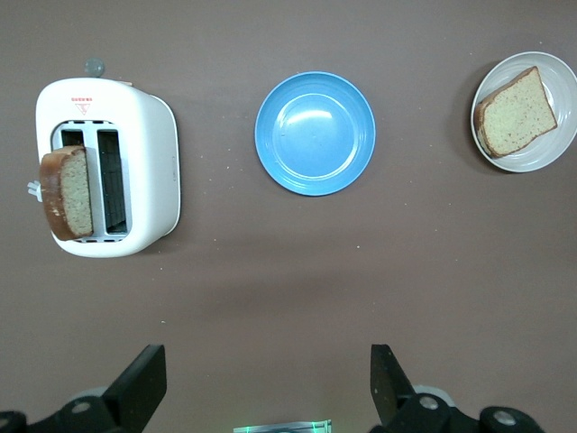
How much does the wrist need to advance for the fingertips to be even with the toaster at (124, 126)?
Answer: 10.6 in.
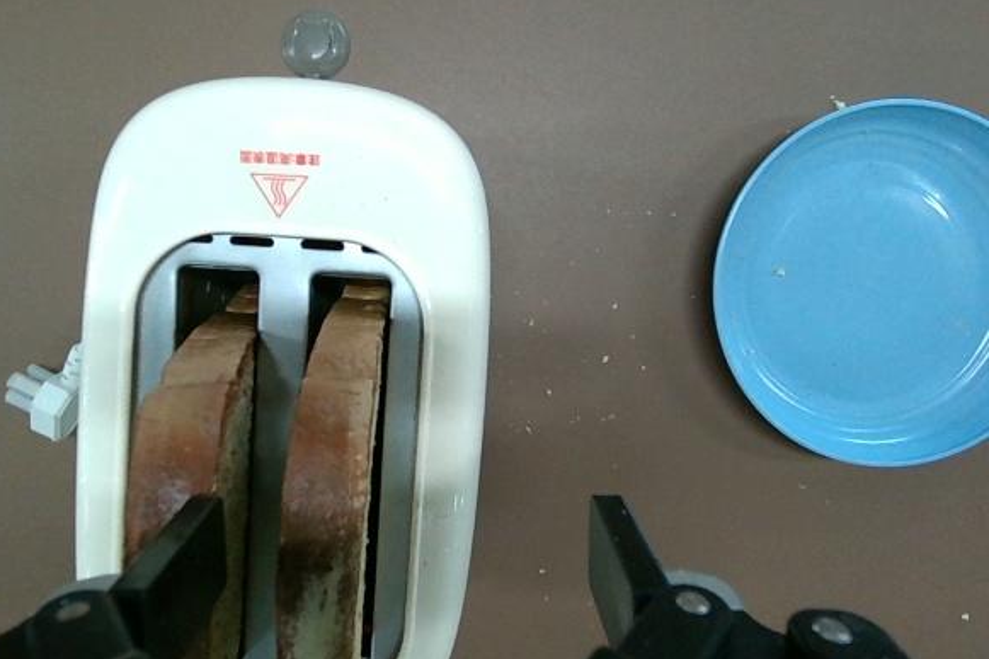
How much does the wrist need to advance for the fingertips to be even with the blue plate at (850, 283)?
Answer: 8.3 in.
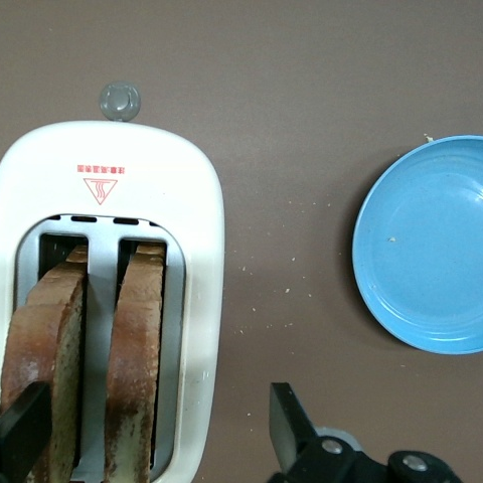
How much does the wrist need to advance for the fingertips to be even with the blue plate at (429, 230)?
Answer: 8.2 in.
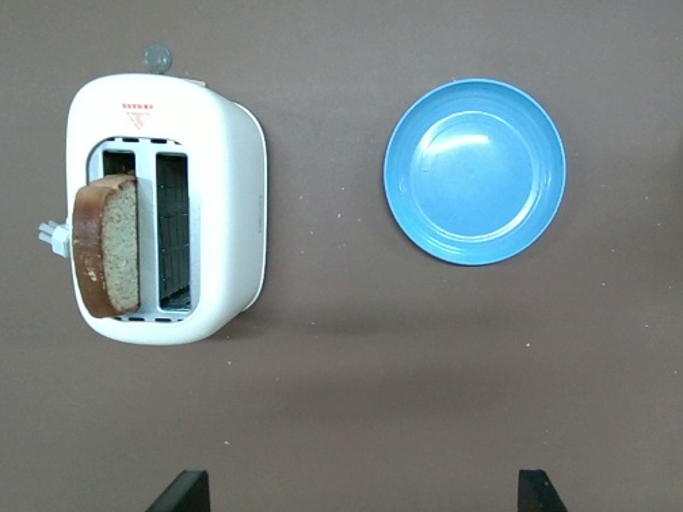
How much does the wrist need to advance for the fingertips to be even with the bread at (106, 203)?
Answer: 8.5 in.
